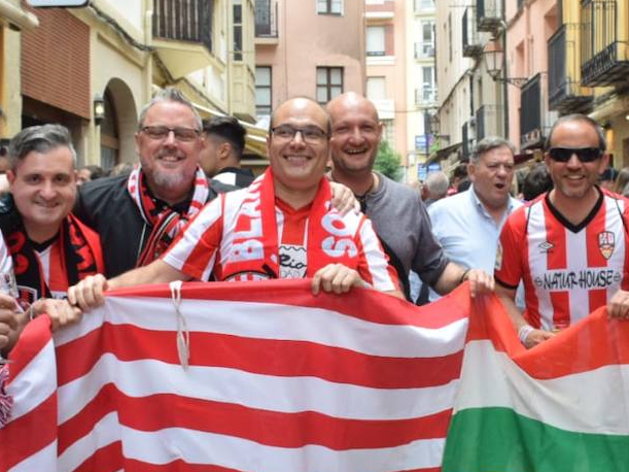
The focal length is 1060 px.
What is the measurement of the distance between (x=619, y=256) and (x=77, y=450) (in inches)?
86.1

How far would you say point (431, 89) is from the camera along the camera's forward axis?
59269 mm

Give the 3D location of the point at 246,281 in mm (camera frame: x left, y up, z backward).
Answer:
(231, -158, -3659)

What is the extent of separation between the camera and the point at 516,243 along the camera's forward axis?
14.0ft

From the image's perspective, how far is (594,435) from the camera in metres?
3.81

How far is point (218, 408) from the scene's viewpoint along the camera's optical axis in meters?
3.62

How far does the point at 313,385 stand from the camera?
11.8 ft

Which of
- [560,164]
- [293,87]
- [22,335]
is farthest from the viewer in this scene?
[293,87]

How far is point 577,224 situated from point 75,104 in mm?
10286

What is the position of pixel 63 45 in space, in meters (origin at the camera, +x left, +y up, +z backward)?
(3.01, 2.28, -13.07)

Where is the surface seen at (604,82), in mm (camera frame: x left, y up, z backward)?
(-4320, 2273, -15623)

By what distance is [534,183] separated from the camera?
734 centimetres

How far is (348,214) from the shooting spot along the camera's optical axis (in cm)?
378

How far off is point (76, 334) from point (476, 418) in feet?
4.93

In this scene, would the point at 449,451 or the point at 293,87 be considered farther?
the point at 293,87

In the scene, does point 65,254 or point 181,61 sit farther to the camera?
point 181,61

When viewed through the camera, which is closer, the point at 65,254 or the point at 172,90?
the point at 65,254

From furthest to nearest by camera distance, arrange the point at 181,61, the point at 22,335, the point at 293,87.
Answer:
the point at 293,87
the point at 181,61
the point at 22,335

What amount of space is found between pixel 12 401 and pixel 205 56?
610 inches

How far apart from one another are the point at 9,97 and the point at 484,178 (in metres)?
6.55

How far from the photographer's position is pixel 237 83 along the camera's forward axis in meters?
28.6

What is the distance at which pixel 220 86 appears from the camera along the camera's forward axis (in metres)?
26.4

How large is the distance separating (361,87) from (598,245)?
47.6 m
